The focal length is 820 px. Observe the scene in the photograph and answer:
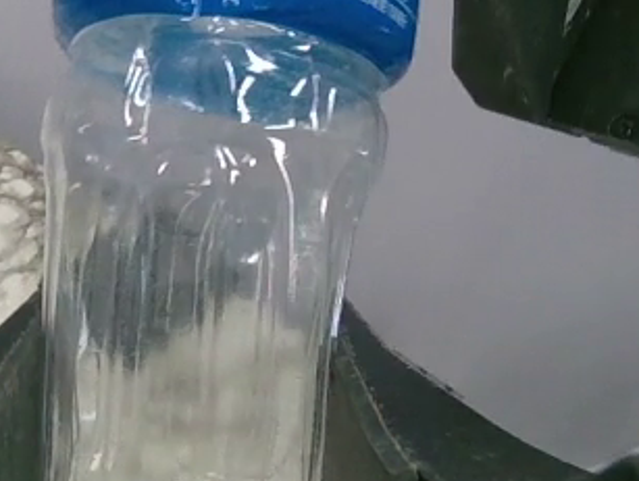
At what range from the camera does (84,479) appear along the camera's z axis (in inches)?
4.44

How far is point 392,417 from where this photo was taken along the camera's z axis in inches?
3.53

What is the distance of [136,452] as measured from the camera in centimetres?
11.2

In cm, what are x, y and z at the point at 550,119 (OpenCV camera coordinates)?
(5.4, -2.9, 20.0)

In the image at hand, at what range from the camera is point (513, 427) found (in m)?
0.804

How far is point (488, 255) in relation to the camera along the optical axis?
2.371 feet

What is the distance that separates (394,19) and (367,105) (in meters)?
0.013

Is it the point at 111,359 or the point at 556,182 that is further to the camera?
the point at 556,182

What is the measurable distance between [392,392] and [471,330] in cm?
67.9

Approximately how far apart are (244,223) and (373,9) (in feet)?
0.118

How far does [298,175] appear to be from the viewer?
115 mm

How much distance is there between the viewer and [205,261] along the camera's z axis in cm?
11.2

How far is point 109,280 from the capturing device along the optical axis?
113 mm

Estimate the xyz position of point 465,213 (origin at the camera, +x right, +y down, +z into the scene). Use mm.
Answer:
(122, -24, 709)

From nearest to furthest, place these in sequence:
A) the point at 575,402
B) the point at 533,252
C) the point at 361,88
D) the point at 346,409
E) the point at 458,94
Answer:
the point at 346,409 → the point at 361,88 → the point at 458,94 → the point at 533,252 → the point at 575,402

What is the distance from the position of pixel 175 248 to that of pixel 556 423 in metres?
0.741

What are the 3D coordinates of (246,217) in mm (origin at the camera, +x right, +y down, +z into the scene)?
(-10, -3, 112)

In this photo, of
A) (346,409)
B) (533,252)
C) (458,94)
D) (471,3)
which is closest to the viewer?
(346,409)

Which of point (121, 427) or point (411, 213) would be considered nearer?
point (121, 427)

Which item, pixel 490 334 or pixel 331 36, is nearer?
pixel 331 36

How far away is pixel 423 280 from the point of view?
747 mm

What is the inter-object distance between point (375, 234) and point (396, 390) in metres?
0.637

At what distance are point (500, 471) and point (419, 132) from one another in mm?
622
